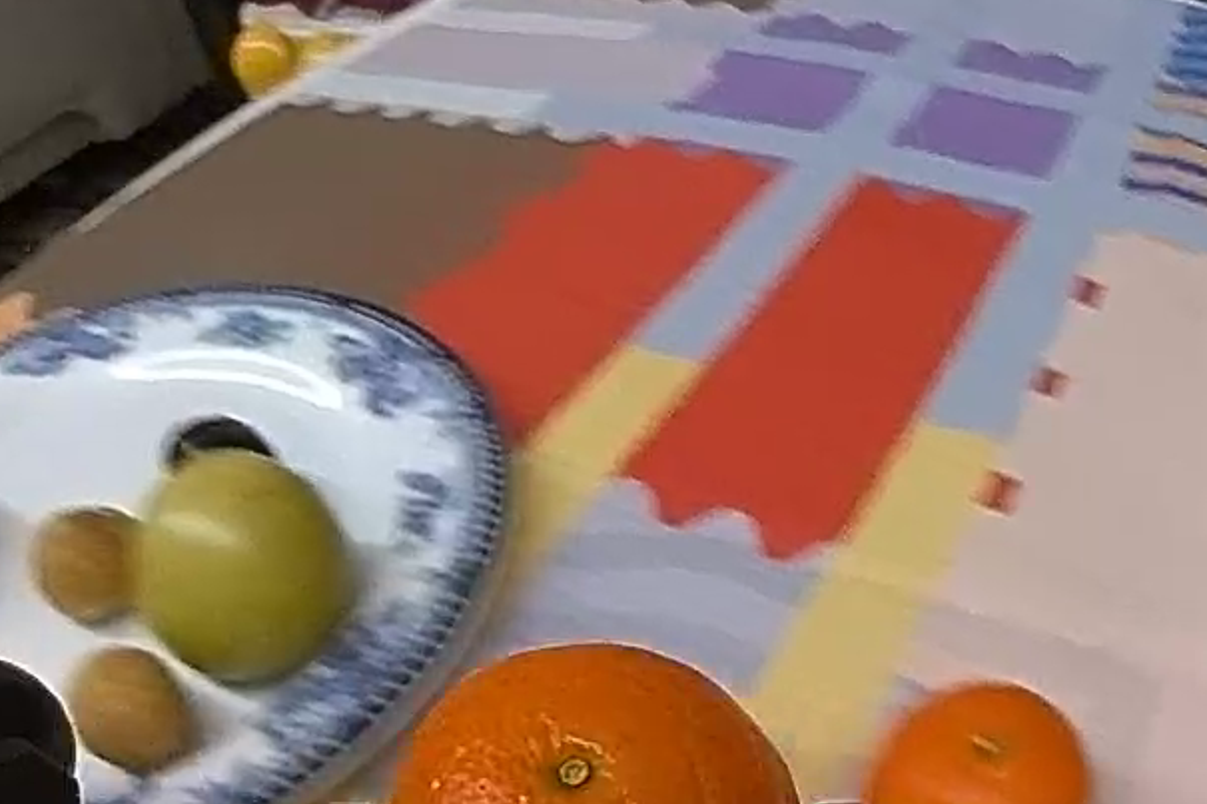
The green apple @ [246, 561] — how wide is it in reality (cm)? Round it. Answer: 5
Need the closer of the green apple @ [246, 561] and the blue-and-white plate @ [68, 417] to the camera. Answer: green apple
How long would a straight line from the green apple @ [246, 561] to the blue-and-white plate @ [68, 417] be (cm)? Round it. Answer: 14
